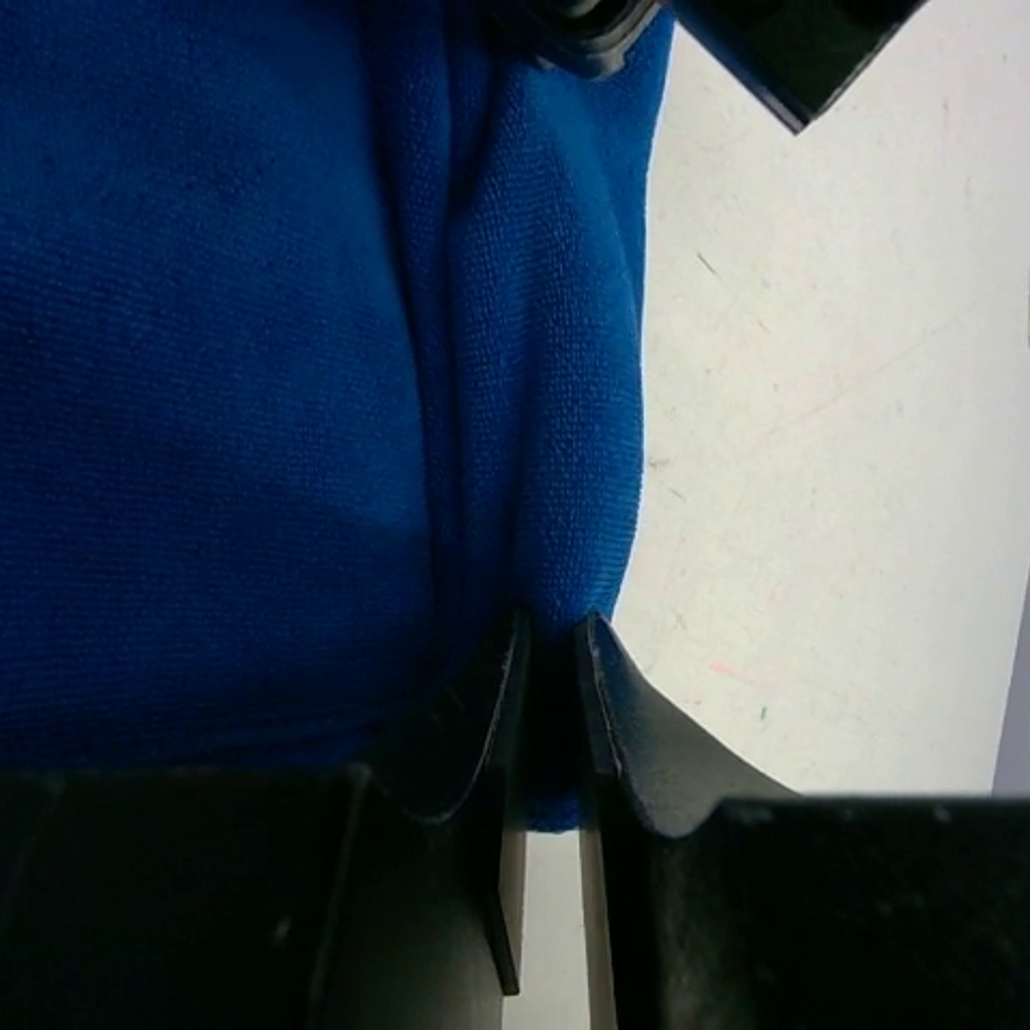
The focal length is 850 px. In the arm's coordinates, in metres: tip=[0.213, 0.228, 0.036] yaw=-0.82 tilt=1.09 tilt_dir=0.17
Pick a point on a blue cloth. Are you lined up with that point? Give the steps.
Blue cloth: at (249, 299)
Where the gripper would land if lowered straight down: (552, 629)
Offset right in the picture ≈ -0.048 m
Offset up in the picture ≈ 0.053 m
Picture right, in the arm's axes = (cos(yaw), sin(yaw)) = (cos(-0.82), sin(-0.82)) = (0.682, -0.731)
Picture up, in the arm's axes = (-sin(yaw), cos(yaw)) = (0.731, 0.682)
Move = offset right × picture right + offset up × picture up = -0.048 × (0.682, -0.731) + 0.053 × (0.731, 0.682) = (0.006, 0.071) m
Target = tip + move = (0.213, 0.228) + (0.006, 0.071) = (0.219, 0.299) m
Distance to move = √(0.006² + 0.071²) = 0.071 m
Lined up (within 0.02 m)? 0.071 ≥ 0.02, so no
